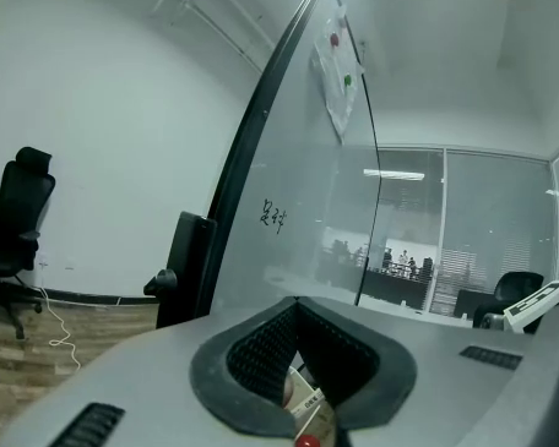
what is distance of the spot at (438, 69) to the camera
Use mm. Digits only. 1408
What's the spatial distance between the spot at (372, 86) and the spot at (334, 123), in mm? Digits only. 2628
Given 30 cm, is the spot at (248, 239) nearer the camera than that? Yes.
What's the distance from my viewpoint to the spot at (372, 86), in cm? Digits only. 195.2
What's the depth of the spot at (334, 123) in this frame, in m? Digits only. 0.308
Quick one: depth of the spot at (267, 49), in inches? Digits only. 74.4
